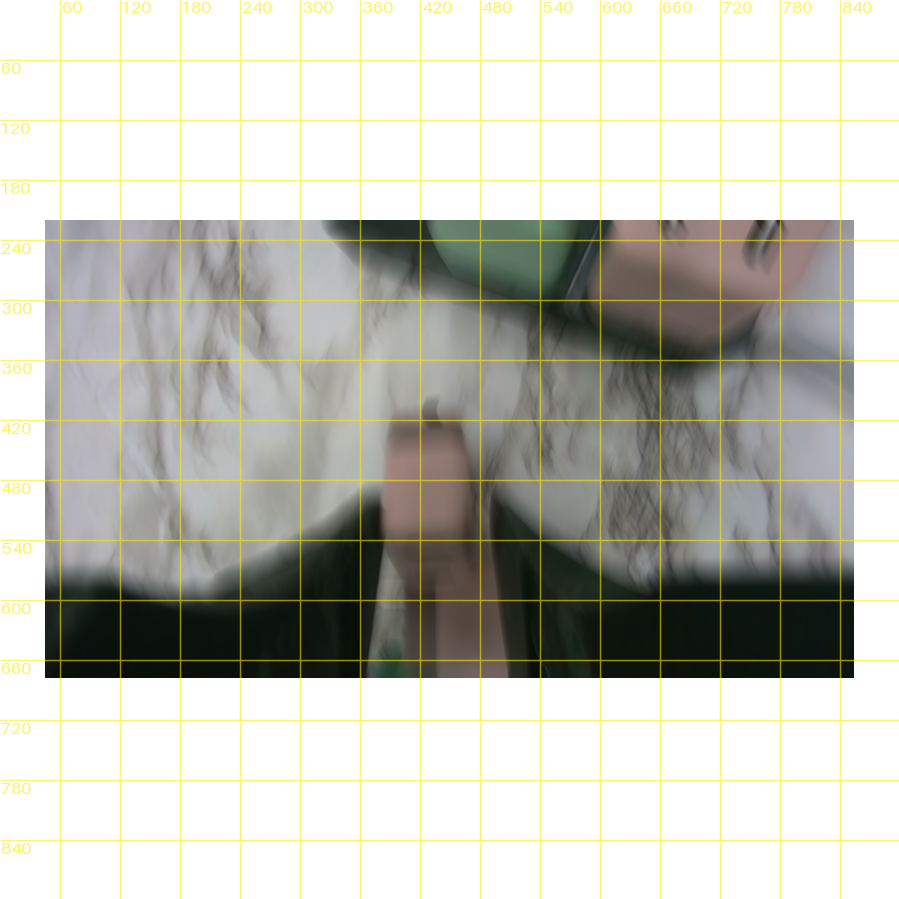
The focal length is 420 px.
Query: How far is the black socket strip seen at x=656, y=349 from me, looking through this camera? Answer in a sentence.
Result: In this image, the depth of the black socket strip seen at x=656, y=349 is roughly 13.7 centimeters.
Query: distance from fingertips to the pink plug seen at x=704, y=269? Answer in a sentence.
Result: The gap from the gripper tips to the pink plug seen at x=704, y=269 is around 10.3 centimeters.
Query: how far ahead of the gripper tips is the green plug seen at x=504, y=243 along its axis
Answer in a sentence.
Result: Counting only the direction the gripper points, the green plug seen at x=504, y=243 is ahead of the jaw tips by 2.9 centimeters.
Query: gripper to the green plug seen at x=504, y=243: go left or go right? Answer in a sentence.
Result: The green plug seen at x=504, y=243 is positioned to the gripper's right.
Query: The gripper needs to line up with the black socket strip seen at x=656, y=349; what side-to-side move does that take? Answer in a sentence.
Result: Lining my fingers up with the black socket strip seen at x=656, y=349 takes a sideways move of 7.3 centimeters right.
